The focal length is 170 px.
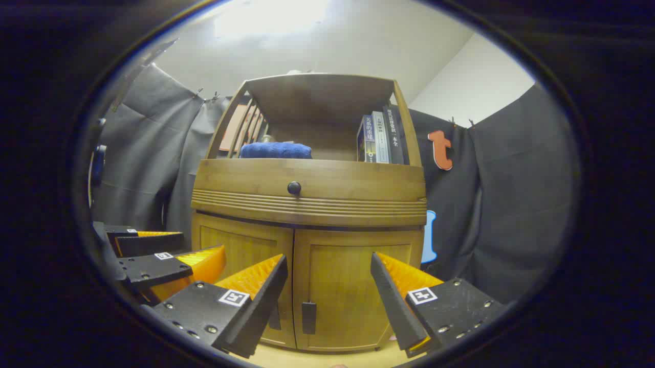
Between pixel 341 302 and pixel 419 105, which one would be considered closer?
pixel 341 302

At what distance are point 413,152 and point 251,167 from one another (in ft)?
1.233

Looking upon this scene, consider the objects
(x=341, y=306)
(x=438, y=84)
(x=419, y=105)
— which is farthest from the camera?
(x=419, y=105)

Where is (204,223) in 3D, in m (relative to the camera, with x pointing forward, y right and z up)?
(0.275, -0.267, -0.088)

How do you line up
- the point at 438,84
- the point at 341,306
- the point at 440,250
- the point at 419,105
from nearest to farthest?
the point at 341,306 → the point at 440,250 → the point at 438,84 → the point at 419,105

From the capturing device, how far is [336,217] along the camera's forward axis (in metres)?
0.276

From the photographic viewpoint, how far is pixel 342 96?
542mm

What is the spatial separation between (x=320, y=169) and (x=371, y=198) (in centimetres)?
11.3

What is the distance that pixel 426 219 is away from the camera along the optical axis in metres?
0.275

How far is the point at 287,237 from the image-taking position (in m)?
0.278

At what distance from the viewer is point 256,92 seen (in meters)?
0.520

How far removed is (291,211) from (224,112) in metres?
0.440

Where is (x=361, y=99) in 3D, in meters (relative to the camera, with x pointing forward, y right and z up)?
(0.547, 0.131, 0.393)

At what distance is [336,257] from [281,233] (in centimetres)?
11.3

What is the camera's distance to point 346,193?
29.0cm

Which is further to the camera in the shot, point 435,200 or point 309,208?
point 435,200

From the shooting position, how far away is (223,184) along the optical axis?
29.1cm

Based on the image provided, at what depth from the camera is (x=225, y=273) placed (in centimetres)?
25.2

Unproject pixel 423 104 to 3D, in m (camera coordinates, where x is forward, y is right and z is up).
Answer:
(1.980, 1.546, 1.534)

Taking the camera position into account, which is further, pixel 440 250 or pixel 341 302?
pixel 440 250

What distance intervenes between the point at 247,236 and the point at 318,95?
59.4 cm

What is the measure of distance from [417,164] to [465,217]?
0.700 m

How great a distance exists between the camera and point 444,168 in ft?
2.454
